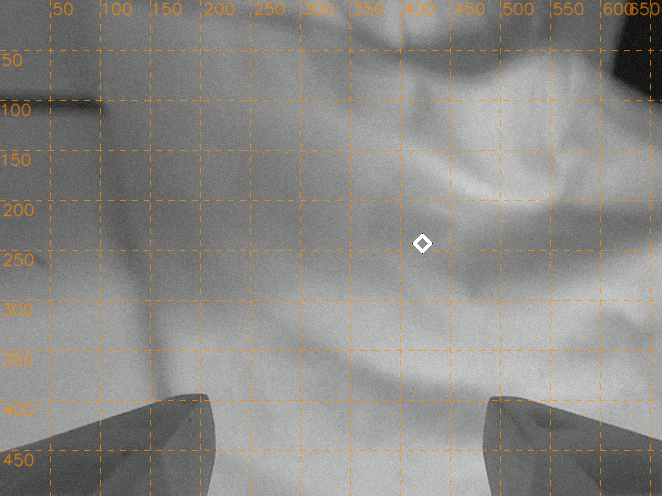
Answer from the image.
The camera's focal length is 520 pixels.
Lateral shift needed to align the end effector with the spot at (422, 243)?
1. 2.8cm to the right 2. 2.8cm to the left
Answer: 1
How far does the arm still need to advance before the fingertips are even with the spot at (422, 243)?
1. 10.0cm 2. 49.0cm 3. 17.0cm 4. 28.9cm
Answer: 1
